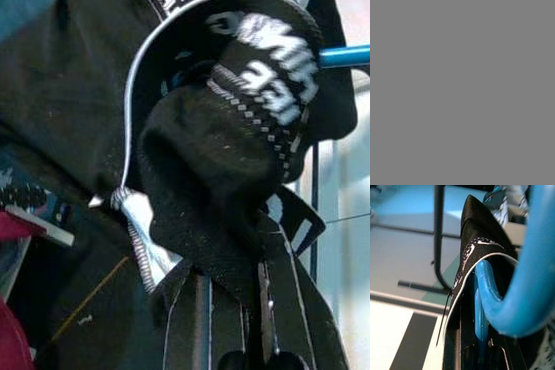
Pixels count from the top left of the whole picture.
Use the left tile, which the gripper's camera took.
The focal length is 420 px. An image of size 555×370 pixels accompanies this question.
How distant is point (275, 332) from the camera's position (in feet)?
0.215

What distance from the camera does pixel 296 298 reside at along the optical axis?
0.070 meters

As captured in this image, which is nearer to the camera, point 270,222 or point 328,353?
point 328,353

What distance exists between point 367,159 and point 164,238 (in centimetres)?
110.0

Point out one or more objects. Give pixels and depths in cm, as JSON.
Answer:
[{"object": "shorts", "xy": [224, 130], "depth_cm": 8.5}]

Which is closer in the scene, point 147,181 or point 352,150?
point 147,181

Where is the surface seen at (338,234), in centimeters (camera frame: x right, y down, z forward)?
(37.8, 12.1, 100.8)

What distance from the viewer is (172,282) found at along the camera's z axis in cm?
7.7

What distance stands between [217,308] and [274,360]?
1.2cm

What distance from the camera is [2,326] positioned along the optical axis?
127.6cm

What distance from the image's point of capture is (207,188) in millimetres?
81

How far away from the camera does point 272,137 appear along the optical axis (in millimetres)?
93

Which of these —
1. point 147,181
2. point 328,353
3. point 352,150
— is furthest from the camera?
point 352,150

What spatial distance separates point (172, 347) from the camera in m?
0.066

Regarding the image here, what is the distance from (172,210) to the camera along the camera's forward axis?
7.8 centimetres

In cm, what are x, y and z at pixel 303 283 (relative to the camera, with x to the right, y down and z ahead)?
(2.1, 1.7, 7.3)

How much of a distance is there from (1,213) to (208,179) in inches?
56.08
